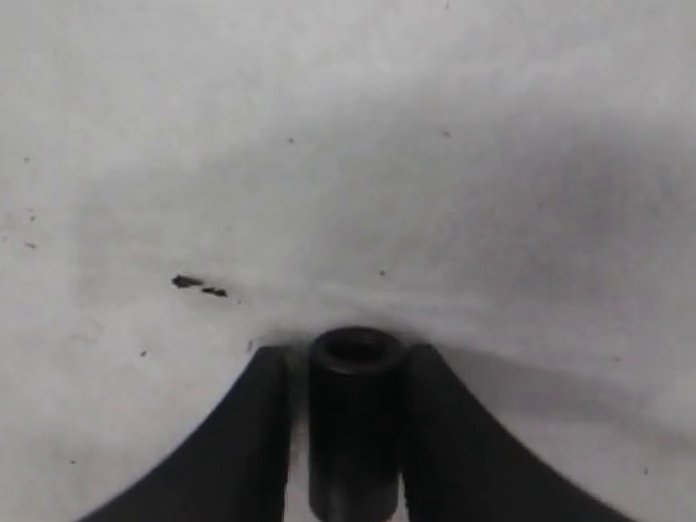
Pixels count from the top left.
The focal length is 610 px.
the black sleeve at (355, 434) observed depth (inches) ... 4
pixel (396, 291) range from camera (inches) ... 5
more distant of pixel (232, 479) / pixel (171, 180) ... pixel (171, 180)
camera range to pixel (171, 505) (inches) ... 3
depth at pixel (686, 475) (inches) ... 5
